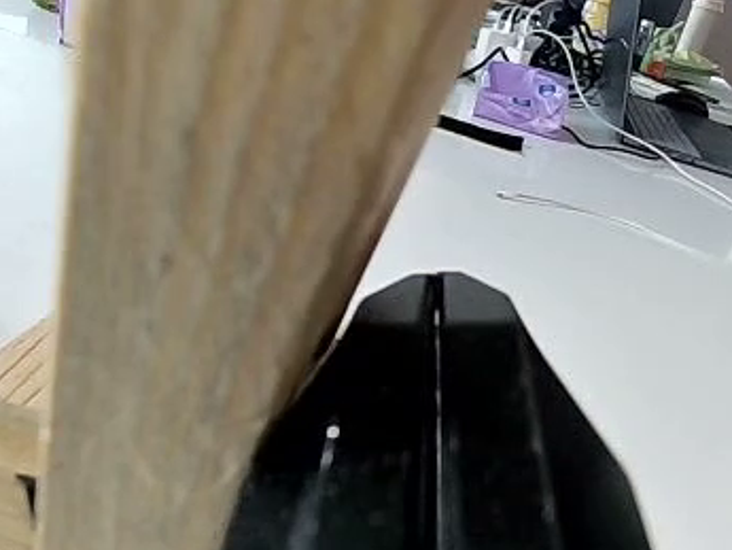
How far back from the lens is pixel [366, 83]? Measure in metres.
It's roughly 0.055 metres from the lens.
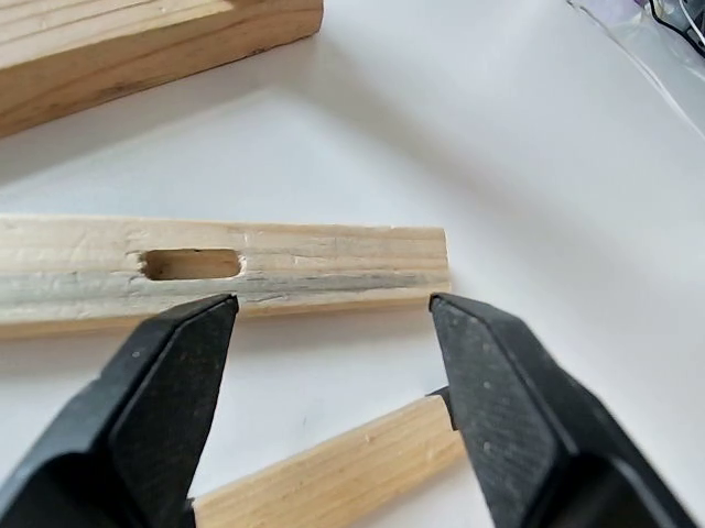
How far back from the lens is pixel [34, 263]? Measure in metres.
It's roughly 0.098 metres from the lens.
